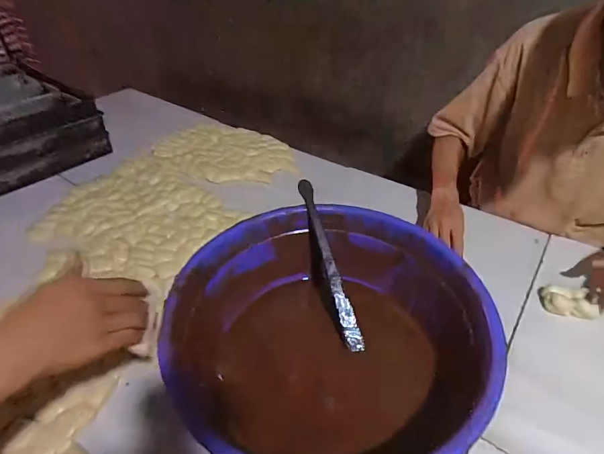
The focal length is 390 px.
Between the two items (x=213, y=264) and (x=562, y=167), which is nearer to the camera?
(x=213, y=264)

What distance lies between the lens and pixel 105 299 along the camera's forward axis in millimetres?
404

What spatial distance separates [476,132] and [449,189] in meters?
0.16

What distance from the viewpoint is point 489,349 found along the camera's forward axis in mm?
461

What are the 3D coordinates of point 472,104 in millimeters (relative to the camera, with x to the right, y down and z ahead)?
(372, -267, 857)

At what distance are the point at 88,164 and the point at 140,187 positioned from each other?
0.15m

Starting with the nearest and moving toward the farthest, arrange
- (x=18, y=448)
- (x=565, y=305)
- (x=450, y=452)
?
(x=450, y=452) < (x=18, y=448) < (x=565, y=305)

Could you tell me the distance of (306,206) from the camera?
2.234ft

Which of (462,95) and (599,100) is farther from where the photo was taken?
(462,95)

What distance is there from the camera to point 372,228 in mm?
667

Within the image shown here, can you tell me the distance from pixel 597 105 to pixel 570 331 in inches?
16.13

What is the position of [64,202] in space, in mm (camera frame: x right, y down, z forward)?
(-533, -55, 883)

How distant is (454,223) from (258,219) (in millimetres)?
393

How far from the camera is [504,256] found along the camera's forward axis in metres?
0.83

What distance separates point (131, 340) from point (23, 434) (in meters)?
0.24

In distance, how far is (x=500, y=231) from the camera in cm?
84.9

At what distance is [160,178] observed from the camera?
100.6cm

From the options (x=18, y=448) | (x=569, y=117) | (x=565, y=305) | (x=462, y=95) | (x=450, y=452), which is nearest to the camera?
(x=450, y=452)

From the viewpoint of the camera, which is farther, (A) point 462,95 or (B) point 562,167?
(A) point 462,95

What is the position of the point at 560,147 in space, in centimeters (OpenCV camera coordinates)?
(50.6, -15.5, 76.9)

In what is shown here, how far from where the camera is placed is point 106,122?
1.12 meters

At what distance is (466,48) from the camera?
40.39 inches

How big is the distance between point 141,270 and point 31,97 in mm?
690
